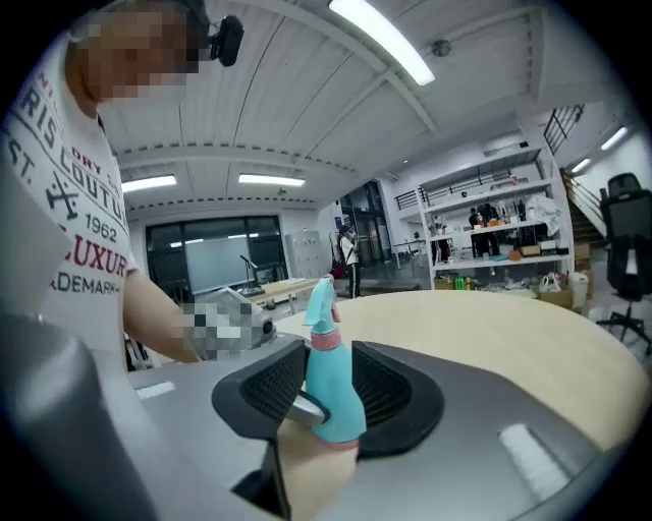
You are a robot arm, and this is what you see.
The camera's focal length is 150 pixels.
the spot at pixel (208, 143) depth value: 1.50 metres
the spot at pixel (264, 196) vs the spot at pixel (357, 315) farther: the spot at pixel (264, 196)
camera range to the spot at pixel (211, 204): 3.09 metres
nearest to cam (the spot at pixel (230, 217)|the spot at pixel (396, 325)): the spot at pixel (396, 325)
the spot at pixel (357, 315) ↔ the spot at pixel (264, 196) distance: 4.03 metres
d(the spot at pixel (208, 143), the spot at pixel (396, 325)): 2.82 metres
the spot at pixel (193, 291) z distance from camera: 3.03 metres
